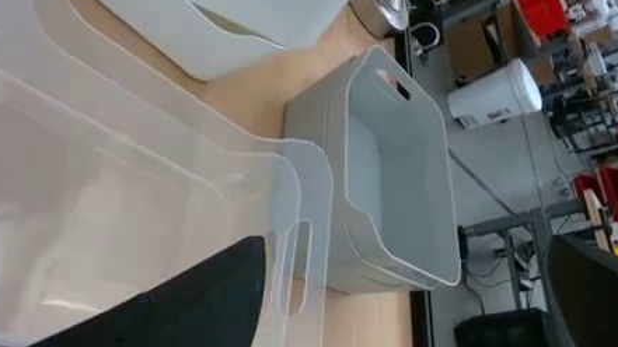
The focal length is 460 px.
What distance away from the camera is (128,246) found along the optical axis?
275mm

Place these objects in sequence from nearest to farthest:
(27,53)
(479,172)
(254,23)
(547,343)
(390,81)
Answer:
(27,53)
(254,23)
(390,81)
(547,343)
(479,172)

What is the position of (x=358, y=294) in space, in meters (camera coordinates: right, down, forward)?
(0.046, 0.112, 0.417)

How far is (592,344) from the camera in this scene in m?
0.083

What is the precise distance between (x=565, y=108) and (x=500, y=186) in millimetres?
1578

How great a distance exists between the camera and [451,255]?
0.389 m

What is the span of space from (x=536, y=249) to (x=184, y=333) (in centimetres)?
270.3

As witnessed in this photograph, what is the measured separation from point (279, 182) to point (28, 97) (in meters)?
0.137

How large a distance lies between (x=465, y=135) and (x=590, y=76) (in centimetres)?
102.8

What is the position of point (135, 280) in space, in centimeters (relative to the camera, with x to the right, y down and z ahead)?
(-9.8, 6.1, 27.2)

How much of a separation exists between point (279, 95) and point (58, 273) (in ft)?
0.815

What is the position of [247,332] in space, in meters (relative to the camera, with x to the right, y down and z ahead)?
(-0.012, 0.033, 0.095)

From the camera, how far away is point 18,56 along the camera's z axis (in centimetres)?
23.0

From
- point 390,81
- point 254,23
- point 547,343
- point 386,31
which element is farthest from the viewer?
point 547,343

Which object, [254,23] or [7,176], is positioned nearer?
[7,176]

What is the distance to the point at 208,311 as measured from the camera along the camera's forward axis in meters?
0.077

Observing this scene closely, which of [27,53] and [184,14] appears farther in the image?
[184,14]

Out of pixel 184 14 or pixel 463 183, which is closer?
pixel 184 14

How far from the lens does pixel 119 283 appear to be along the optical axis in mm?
265

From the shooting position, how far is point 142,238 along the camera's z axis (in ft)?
0.929

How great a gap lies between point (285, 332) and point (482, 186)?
334.8 cm

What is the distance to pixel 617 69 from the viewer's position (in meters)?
4.156

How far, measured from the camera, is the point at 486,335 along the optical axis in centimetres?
208.5
